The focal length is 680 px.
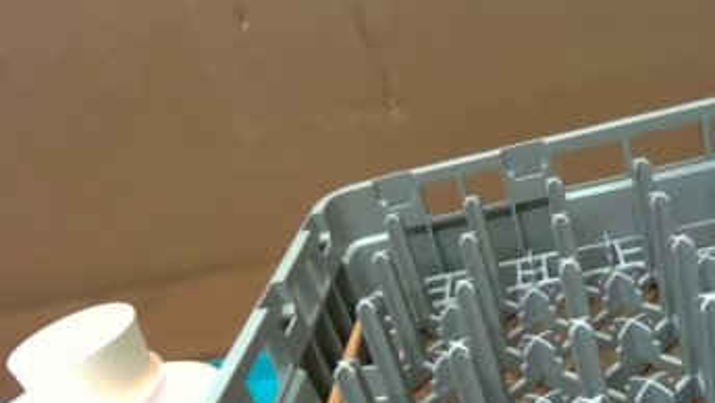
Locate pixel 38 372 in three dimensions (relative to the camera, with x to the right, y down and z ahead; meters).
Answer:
(-0.181, 0.099, 0.398)

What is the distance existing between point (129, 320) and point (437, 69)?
31.6 cm

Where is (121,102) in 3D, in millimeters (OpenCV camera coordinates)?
(-215, -90, 657)

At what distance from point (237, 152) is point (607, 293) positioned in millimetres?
378

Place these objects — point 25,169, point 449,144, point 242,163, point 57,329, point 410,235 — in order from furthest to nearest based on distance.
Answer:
point 25,169 > point 242,163 > point 449,144 > point 410,235 > point 57,329

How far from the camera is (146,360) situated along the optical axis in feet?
1.39

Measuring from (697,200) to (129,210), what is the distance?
533mm

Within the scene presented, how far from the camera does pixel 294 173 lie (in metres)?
0.65

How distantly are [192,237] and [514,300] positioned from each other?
0.38 meters

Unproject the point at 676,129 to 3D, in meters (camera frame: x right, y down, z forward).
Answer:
(0.221, -0.050, 0.451)

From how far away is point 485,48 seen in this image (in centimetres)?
55.8

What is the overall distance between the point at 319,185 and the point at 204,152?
0.369 ft

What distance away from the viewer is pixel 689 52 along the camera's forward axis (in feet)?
1.71

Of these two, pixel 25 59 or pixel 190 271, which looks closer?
pixel 25 59

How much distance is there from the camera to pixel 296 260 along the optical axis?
0.41 m

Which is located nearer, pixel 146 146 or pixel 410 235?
pixel 410 235

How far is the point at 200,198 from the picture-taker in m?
0.68

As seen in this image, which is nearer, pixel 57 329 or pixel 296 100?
pixel 57 329

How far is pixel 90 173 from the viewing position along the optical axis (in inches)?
27.58

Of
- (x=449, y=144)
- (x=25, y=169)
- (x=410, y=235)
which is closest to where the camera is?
(x=410, y=235)

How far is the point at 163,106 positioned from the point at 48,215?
0.20 m

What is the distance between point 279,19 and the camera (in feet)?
1.93

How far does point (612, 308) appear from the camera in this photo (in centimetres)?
39.7
